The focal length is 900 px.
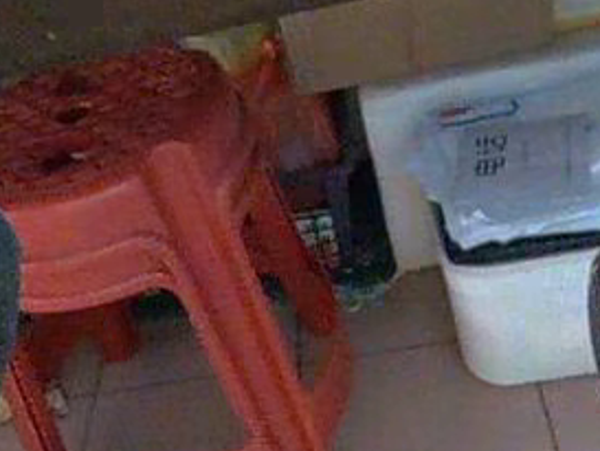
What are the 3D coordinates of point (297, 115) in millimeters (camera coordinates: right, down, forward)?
(-3, -138, 1119)

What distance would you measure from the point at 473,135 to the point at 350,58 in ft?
0.56

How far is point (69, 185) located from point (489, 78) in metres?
0.52

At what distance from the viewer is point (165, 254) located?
29.74 inches

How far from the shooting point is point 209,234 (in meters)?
0.77

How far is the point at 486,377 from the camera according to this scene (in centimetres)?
104.8

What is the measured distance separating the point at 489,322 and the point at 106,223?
1.471 ft

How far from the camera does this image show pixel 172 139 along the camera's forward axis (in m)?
0.75

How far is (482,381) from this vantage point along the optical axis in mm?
1071

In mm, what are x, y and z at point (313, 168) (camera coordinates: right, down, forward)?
(17, -74, 1151)

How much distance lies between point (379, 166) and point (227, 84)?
32.2 centimetres

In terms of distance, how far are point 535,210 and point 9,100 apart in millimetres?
531

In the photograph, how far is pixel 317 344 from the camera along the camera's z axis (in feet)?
3.73

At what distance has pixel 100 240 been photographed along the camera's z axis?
0.74 meters

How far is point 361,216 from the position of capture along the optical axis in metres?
1.21

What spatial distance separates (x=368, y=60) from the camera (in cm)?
104.4

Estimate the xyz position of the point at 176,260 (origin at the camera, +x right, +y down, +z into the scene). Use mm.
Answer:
(-105, 30, 761)

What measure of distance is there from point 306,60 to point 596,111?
0.33m
